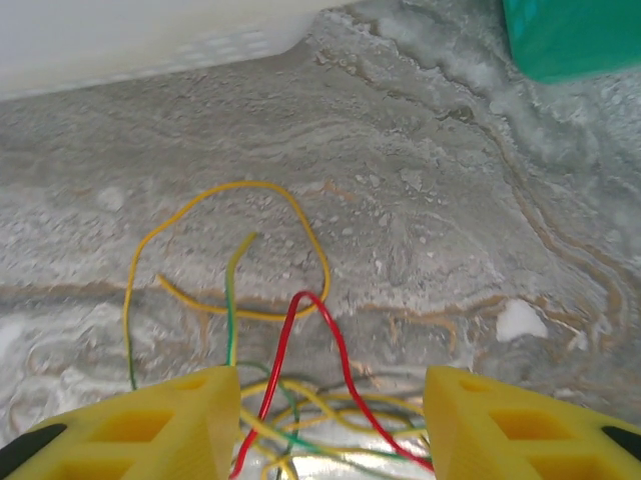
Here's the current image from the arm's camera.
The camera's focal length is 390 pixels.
By how much should the gripper move forward to bring its tips level with the teal basket located at [562, 39]?
0.068 m
In which lateral direction, left or right, does the teal basket located at [562, 39] sit relative to the gripper?
right
Please tell me how far I should go up or down in the gripper frame to center on the teal basket located at [562, 39].
up 0.076 m
